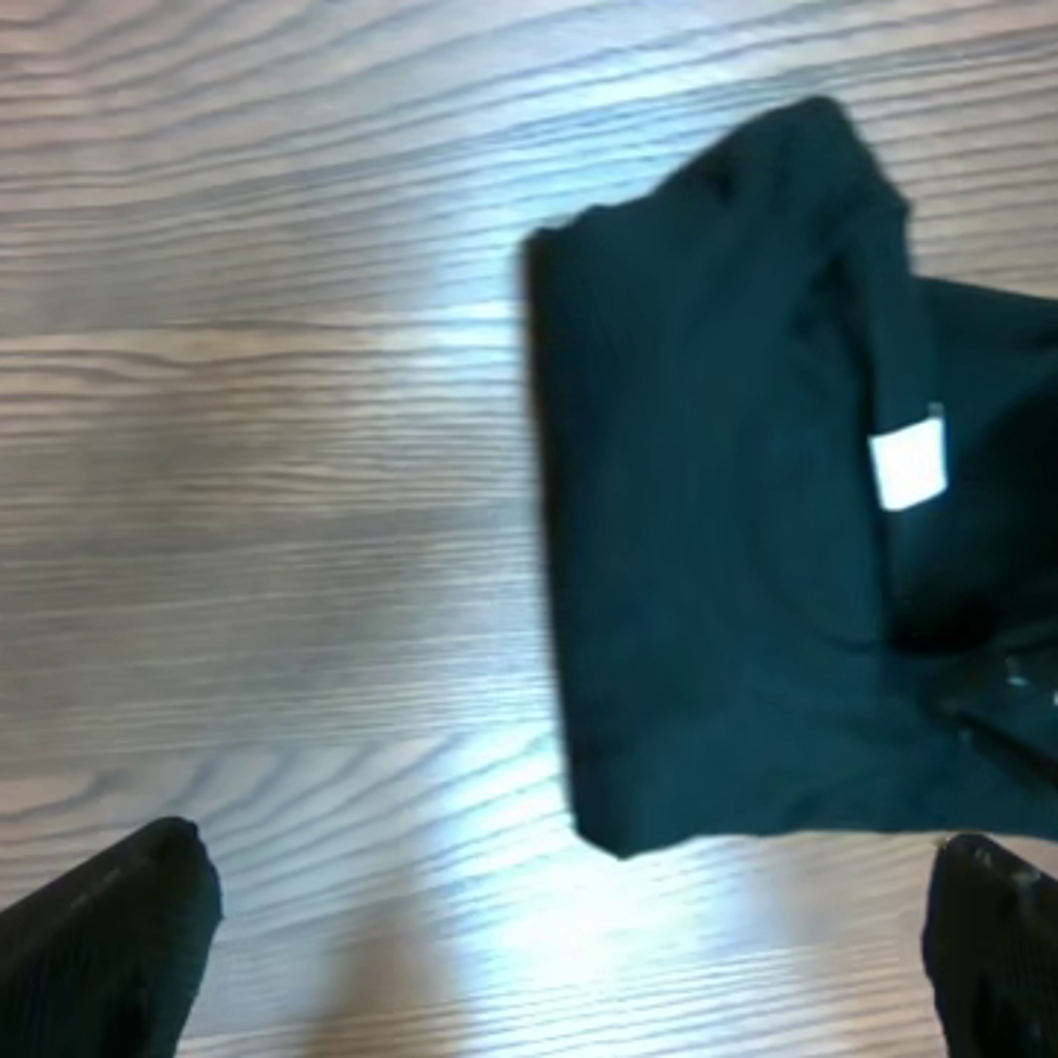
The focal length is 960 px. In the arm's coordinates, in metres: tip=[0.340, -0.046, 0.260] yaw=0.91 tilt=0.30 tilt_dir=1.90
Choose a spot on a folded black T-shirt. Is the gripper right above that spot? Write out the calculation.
Folded black T-shirt: at (718, 589)
Going straight down, the gripper lands at: (449, 476)
Offset right in the picture ≈ 0.102 m
Offset up in the picture ≈ -0.043 m
Picture right, in the arm's axes = (cos(yaw), sin(yaw)) = (cos(0.91), sin(0.91)) = (0.614, 0.790)
Picture up, in the arm's axes = (-sin(yaw), cos(yaw)) = (-0.790, 0.614)
Move = offset right * picture right + offset up * picture up = 0.102 * (0.614, 0.790) + (-0.043) * (-0.790, 0.614) = (0.097, 0.054) m
Target = tip + move = (0.340, -0.046) + (0.097, 0.054) = (0.437, 0.008) m
Length of the move = sqrt(0.097^2 + 0.054^2) = 0.111 m
Lined up (within 0.02 m)? 0.111 >= 0.02, so no
